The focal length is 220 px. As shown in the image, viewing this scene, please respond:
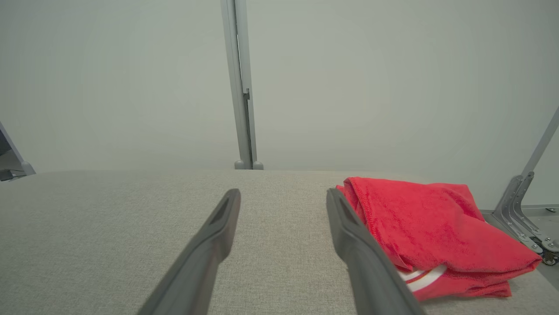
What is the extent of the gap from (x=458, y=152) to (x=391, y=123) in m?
0.269

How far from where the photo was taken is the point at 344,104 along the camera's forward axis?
0.700 m

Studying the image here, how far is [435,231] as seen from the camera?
23.5cm

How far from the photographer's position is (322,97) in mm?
698

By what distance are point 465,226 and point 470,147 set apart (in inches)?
26.39

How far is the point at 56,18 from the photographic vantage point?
642 mm

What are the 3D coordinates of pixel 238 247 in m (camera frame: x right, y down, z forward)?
(-0.053, 0.097, 0.290)

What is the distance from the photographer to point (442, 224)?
240mm

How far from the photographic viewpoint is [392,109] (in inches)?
27.22

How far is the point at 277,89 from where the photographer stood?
27.60 inches

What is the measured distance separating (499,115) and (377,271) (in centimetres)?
92.9

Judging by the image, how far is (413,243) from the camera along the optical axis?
0.228 meters

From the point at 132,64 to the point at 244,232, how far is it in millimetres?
738

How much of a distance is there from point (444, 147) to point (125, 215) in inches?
36.44

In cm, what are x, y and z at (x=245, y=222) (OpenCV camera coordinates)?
(-5.0, 7.3, 33.2)

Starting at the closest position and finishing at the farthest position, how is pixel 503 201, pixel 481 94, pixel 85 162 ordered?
pixel 481 94 → pixel 503 201 → pixel 85 162

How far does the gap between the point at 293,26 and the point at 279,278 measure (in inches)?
25.92

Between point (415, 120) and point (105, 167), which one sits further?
point (105, 167)

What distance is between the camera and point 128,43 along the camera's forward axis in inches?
26.50

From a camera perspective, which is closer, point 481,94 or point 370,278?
point 370,278

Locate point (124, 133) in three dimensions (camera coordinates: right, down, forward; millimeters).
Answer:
(-592, -162, 820)

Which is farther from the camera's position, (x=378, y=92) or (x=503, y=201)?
(x=503, y=201)

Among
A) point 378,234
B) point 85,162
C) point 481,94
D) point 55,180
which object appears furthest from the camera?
point 85,162
